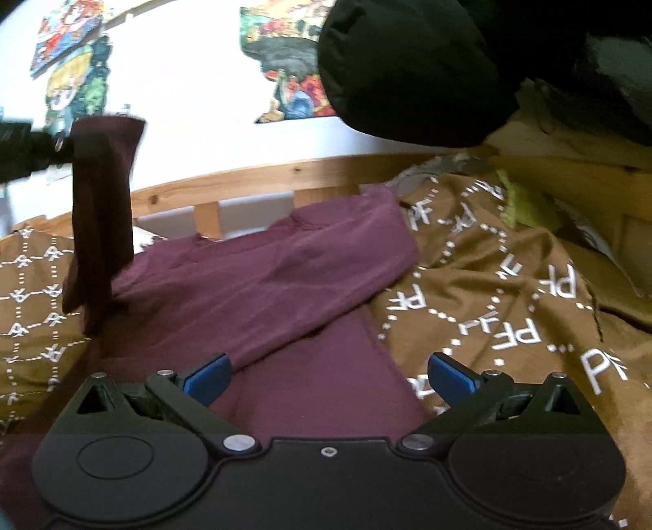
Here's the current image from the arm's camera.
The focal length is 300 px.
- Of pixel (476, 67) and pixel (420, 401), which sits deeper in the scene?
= pixel (476, 67)
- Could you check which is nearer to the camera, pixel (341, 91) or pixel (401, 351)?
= pixel (401, 351)
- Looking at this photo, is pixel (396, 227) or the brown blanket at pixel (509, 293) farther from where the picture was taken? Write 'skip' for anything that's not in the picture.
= pixel (396, 227)
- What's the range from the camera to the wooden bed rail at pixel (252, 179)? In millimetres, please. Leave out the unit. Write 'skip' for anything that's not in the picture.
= 552
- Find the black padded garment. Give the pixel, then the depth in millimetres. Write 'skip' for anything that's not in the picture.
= (411, 69), 252 millimetres
